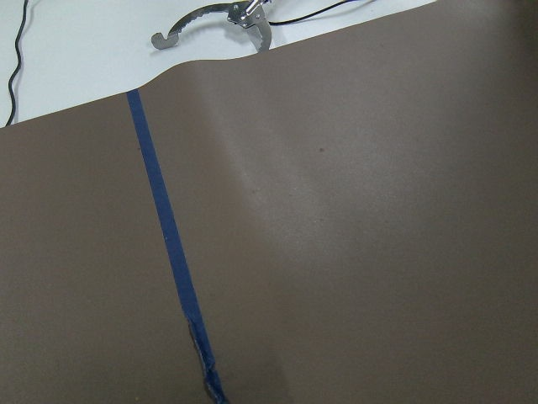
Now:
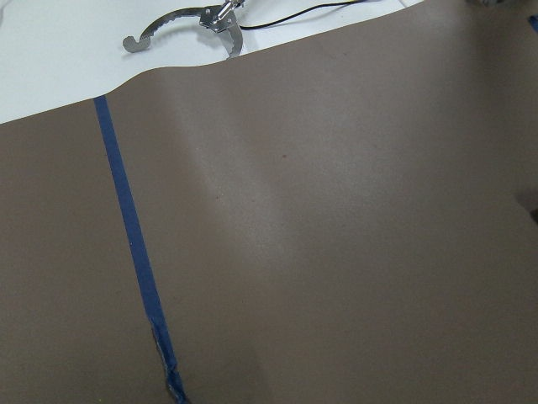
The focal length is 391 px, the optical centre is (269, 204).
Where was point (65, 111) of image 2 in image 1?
[98, 105]
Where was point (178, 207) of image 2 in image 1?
[213, 201]
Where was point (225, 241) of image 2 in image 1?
[262, 236]
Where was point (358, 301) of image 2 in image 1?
[403, 301]
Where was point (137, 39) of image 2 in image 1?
[165, 36]
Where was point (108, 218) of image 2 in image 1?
[143, 212]
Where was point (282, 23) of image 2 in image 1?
[310, 19]
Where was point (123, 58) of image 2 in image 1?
[151, 55]
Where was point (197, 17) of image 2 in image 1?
[225, 13]
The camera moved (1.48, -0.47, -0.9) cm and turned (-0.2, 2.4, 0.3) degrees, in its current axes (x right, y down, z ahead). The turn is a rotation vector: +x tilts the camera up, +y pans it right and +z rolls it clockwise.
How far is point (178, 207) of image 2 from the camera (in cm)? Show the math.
Same point in image 1: (213, 201)
Lens distortion: small
With the camera's turn undone = (213, 201) rotated by (0.2, -2.4, -0.3) degrees = (196, 200)
Disparity in x = 196 − 178 = 18 px
Pixels from centre = 196 − 269 = -73 px
Depth = (focal length × move right − pixels from centre × move ahead) / disparity = (391 × 1.48 − (-73) × (-0.9)) / 18 = (578.68 − 65.7) / 18 = 512.98 / 18 = 28.5 cm
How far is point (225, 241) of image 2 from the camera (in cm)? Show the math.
Same point in image 1: (262, 236)
Lens distortion: small
With the camera's turn undone = (262, 236) rotated by (0.2, -2.4, -0.3) degrees = (246, 235)
Disparity in x = 246 − 225 = 21 px
Pixels from centre = 246 − 269 = -23 px
Depth = (focal length × move right − pixels from centre × move ahead) / disparity = (391 × 1.48 − (-23) × (-0.9)) / 21 = (578.68 − 20.7) / 21 = 557.98 / 21 = 26.6 cm
